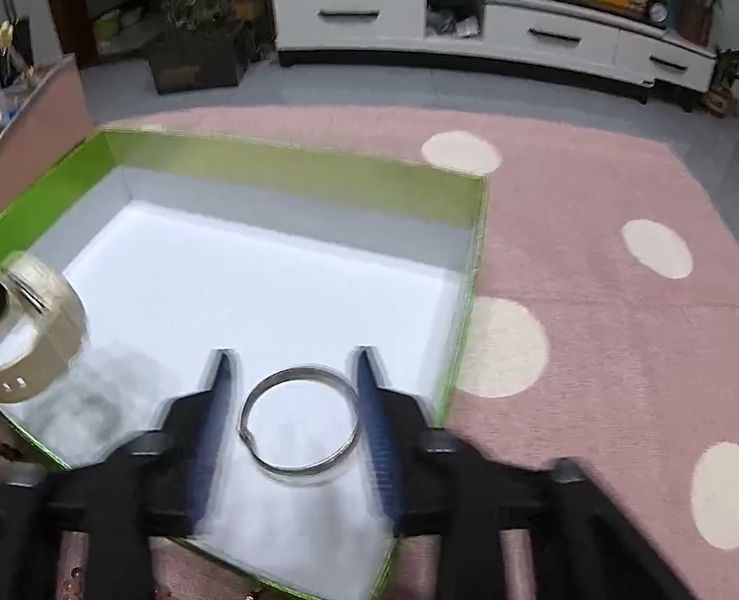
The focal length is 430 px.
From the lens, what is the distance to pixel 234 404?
8.22 inches

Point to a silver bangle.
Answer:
[299, 419]

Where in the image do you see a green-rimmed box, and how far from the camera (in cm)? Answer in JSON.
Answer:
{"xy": [288, 160], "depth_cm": 24.2}

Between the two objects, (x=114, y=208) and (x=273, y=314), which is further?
(x=114, y=208)

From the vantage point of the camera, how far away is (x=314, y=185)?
9.92 inches

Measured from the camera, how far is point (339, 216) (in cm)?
26.4

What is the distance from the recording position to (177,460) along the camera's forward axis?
77 millimetres

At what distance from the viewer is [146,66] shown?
174.3 cm

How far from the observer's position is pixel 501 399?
217 mm

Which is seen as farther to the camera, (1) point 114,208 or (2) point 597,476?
(1) point 114,208

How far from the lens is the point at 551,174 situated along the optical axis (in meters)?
0.35

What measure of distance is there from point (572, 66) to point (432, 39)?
612mm

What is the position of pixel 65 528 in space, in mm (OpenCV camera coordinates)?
(-57, 49, 62)

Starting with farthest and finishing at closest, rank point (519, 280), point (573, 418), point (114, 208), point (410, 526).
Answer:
point (114, 208), point (519, 280), point (573, 418), point (410, 526)

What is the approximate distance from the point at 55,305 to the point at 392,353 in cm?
16.6

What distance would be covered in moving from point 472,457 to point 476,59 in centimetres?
179.8

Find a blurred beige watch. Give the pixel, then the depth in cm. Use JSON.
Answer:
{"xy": [43, 336], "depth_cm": 12.7}

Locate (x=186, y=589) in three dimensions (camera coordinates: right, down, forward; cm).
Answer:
(-7.3, 13.2, 14.7)

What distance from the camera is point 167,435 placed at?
0.264 feet

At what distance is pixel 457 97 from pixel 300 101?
574 mm
